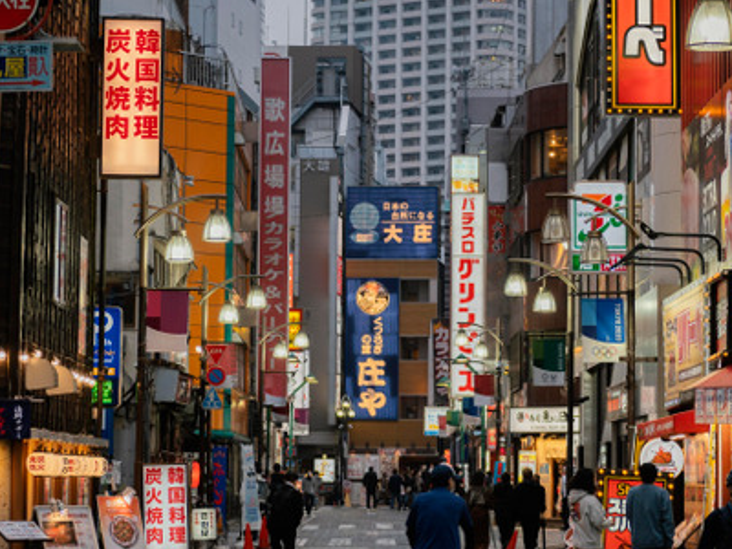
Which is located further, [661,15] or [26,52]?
[661,15]

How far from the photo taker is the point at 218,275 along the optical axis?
6546cm

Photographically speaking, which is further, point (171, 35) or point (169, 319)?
point (171, 35)

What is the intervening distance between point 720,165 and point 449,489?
13007 mm

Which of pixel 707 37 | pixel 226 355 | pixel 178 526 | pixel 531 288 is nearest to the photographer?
pixel 707 37

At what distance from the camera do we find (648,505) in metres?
22.4

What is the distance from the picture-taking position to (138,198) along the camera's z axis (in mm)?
48254

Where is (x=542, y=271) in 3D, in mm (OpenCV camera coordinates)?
(6825, -106, 73603)

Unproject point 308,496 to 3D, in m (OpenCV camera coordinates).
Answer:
(-2.33, 9.00, 77.32)

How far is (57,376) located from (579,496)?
321 inches

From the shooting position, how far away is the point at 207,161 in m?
63.2

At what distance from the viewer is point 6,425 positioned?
24.8 m

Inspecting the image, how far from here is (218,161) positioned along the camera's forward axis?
208 ft

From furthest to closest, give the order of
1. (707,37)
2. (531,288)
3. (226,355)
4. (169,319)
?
(531,288) → (226,355) → (169,319) → (707,37)

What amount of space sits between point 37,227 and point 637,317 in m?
22.0

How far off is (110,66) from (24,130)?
9.53 metres

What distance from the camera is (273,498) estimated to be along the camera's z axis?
3169 cm

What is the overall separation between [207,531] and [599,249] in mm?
10095

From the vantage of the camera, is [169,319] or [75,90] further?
[169,319]

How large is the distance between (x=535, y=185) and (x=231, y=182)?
507 inches

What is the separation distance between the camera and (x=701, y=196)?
3265 centimetres

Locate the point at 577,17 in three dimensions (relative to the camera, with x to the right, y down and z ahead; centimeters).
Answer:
(677, -824, 6098)

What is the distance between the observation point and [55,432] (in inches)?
1153
